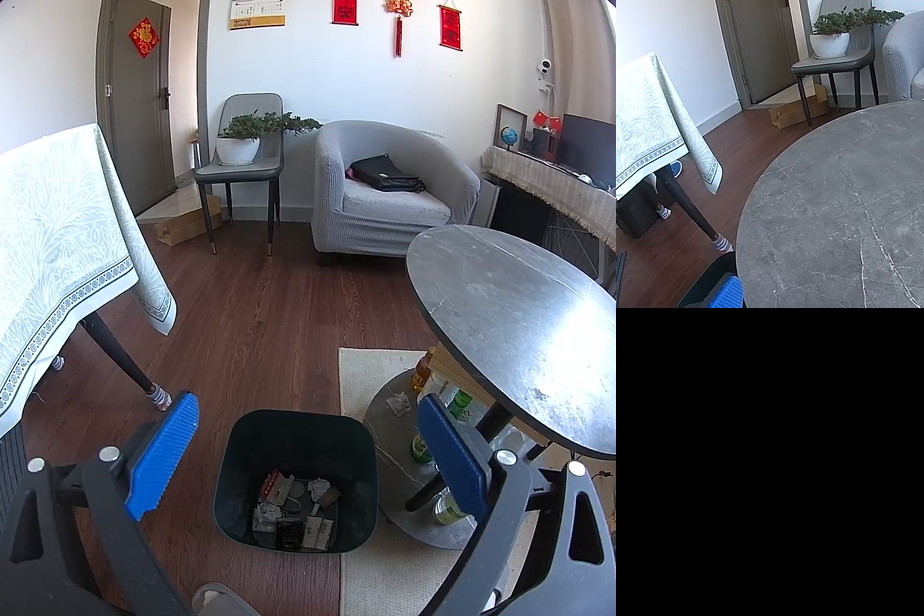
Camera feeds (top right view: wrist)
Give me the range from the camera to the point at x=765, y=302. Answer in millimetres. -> 178 mm.
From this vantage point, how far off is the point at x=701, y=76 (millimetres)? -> 2257 mm.
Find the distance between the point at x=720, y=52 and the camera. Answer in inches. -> 92.4 in.
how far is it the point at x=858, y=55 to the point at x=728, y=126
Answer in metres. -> 1.250 m.
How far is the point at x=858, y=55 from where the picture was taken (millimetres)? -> 1399 mm.
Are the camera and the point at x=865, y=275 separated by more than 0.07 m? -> Yes.
